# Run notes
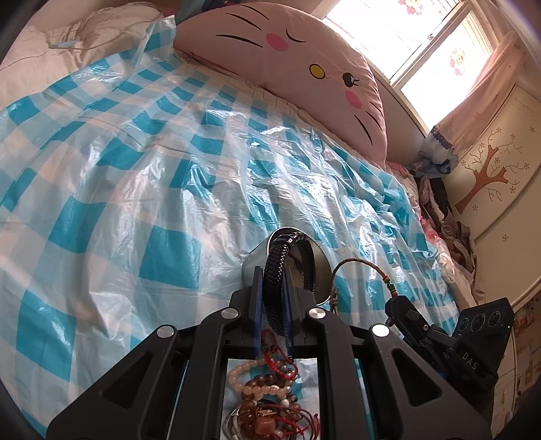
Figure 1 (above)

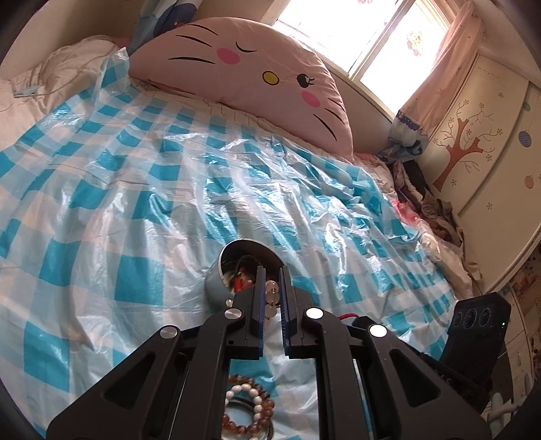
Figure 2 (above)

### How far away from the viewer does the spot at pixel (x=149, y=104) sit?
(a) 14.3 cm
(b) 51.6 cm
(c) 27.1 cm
b

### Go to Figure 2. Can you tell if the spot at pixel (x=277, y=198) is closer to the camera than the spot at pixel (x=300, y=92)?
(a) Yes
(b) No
a

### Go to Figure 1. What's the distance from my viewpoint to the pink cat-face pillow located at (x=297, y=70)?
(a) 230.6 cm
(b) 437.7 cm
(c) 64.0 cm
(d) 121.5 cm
c

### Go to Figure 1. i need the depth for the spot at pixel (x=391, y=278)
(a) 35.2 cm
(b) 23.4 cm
a

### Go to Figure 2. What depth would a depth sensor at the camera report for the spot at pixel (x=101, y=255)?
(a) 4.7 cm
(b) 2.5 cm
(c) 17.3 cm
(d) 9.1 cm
c

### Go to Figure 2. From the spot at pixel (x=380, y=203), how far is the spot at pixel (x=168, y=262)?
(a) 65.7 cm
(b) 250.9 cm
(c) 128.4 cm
a

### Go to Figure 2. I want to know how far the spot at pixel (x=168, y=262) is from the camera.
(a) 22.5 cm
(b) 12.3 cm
a

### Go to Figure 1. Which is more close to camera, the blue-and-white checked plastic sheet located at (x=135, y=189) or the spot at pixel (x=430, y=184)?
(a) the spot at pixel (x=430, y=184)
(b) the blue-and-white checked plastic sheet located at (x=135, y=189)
b

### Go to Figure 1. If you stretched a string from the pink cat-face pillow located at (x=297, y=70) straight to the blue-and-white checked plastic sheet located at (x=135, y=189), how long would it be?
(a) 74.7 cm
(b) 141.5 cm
a

